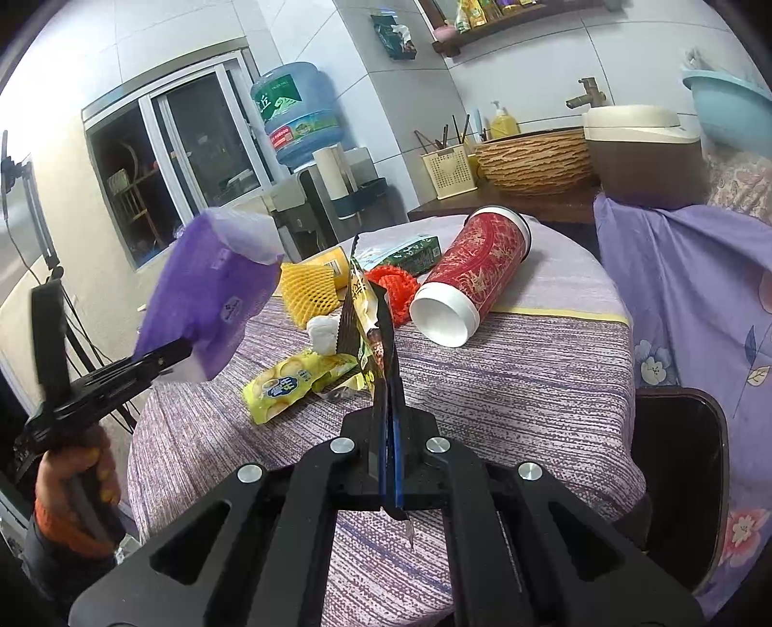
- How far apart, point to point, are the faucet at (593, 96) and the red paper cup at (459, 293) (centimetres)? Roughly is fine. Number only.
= 84
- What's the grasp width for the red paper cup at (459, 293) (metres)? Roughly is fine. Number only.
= 0.07
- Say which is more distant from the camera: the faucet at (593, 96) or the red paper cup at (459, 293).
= faucet
